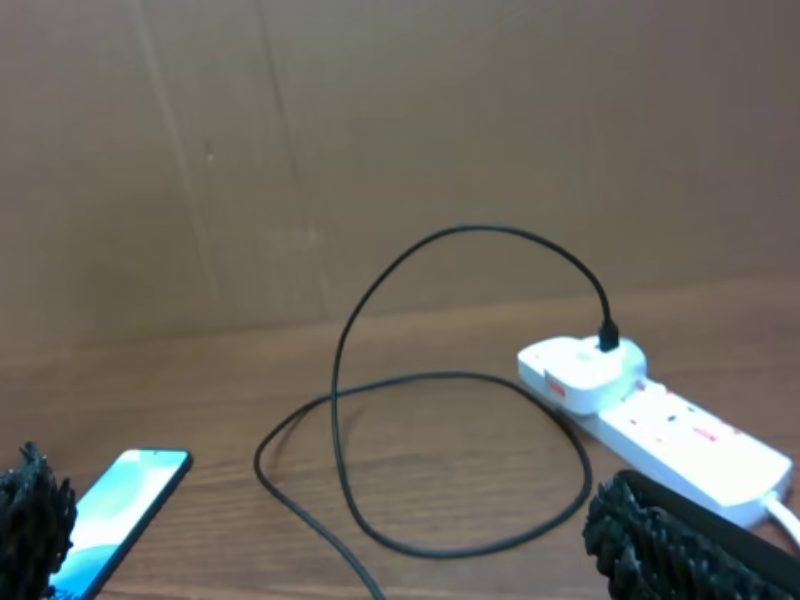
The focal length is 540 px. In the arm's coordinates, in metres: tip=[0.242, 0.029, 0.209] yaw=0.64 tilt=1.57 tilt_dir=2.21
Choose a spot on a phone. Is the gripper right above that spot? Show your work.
Phone: pixel (127, 494)
Spot straight below the gripper: below the image
Gap right in the image ≈ -0.222 m
Gap up in the image ≈ 0.259 m
Image right, in the arm's axes = (cos(yaw), sin(yaw)) = (cos(0.64), sin(0.64)) = (0.802, 0.597)
Image up, in the arm's axes = (-sin(yaw), cos(yaw)) = (-0.597, 0.802)
Move = gap right × image right + gap up × image up = -0.222 × (0.802, 0.597) + 0.259 × (-0.597, 0.802) = (-0.333, 0.075) m
New position = tip + move = (0.242, 0.029) + (-0.333, 0.075) = (-0.091, 0.104) m
Length of the move = √((-0.333)² + 0.075²) = 0.341 m
Lined up (within 0.02 m)? 0.341 ≥ 0.02, so no
